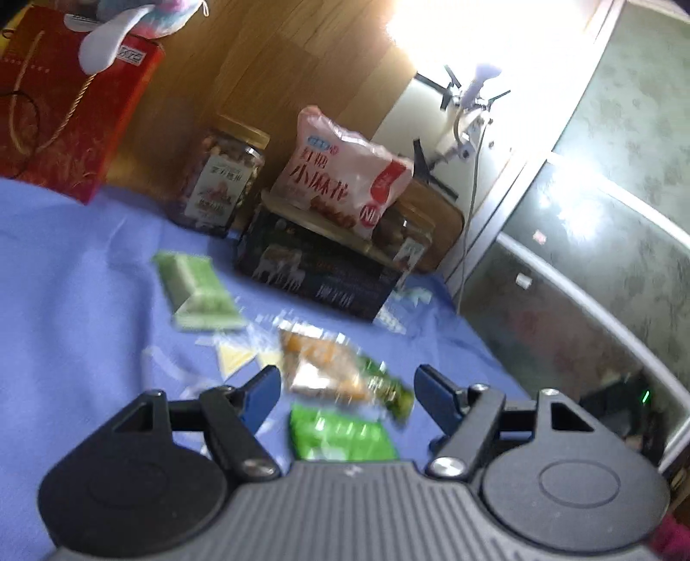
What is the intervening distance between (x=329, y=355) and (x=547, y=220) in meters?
0.687

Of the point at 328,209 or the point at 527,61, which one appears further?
the point at 527,61

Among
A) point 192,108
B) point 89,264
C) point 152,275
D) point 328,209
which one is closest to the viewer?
point 89,264

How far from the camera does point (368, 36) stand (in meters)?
0.401

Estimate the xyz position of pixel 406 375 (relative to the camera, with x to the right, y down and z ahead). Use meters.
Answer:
(0.061, 0.091, 0.359)

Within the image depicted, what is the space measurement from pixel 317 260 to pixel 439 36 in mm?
516

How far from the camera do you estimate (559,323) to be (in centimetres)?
62.4

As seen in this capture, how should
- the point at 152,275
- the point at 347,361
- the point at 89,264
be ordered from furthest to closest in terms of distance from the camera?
the point at 347,361 → the point at 152,275 → the point at 89,264

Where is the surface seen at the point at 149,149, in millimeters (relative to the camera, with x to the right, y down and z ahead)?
(-294, -211, 360)

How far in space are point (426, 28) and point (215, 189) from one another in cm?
48.4

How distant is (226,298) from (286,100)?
1.171 feet

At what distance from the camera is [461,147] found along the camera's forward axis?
0.571 metres

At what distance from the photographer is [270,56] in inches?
14.43

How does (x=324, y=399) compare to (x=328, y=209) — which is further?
(x=328, y=209)

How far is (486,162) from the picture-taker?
0.732 metres

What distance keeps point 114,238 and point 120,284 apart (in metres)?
0.075

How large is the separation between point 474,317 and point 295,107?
64.1 cm

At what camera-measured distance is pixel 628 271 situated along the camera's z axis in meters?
0.514

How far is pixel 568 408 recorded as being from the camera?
74mm

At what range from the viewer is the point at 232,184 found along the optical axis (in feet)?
1.229

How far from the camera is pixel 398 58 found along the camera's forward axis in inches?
17.88

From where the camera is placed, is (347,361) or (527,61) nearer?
(347,361)

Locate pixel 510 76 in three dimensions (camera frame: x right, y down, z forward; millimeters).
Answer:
(399, -555, 598)
